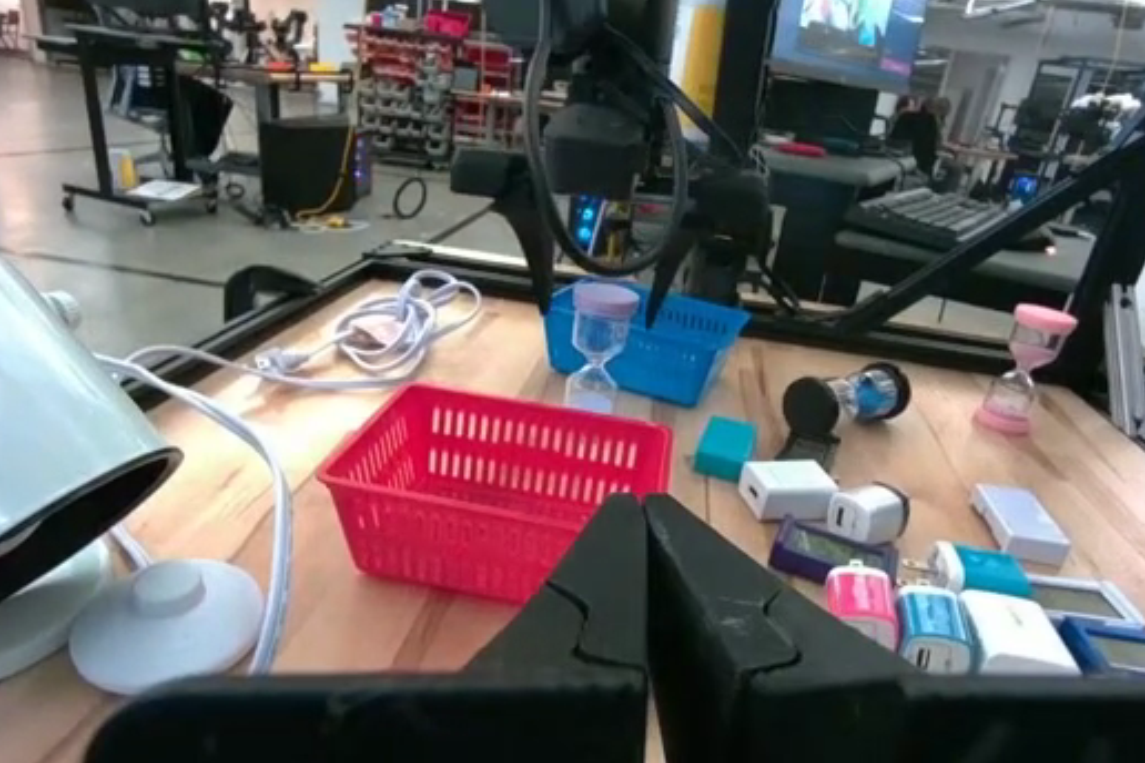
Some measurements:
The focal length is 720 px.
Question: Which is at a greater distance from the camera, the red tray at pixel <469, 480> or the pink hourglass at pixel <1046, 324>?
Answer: the pink hourglass

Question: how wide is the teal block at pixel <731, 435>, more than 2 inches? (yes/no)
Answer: no

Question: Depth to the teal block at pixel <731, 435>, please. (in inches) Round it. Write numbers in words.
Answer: nineteen inches

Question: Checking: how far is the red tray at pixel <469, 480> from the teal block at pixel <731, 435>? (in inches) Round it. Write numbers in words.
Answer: seven inches

